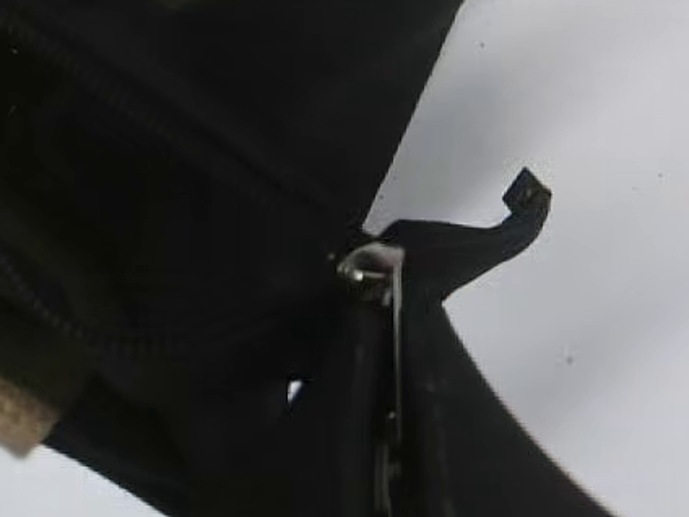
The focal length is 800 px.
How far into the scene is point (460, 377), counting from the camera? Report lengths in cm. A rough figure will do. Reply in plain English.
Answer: Roughly 10 centimeters.
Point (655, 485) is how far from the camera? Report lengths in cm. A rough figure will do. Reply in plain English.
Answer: Somewhere near 33 centimeters.
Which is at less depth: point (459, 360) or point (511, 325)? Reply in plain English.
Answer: Point (459, 360) is nearer the lens.
